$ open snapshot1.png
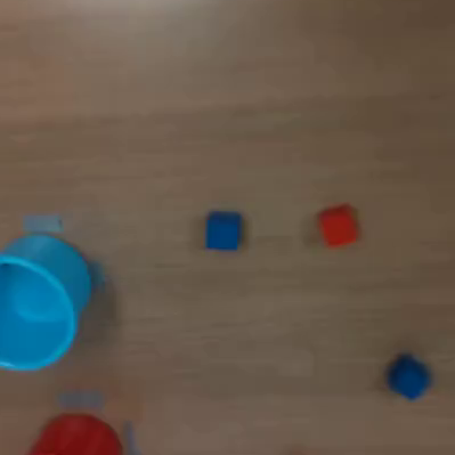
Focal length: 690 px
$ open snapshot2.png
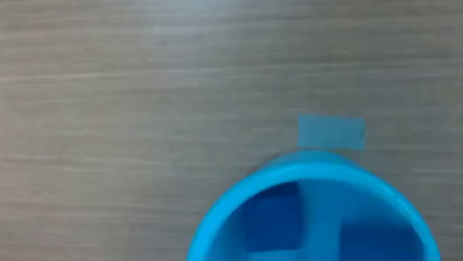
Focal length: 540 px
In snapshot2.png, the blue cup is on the right.
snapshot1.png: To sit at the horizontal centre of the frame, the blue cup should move right.
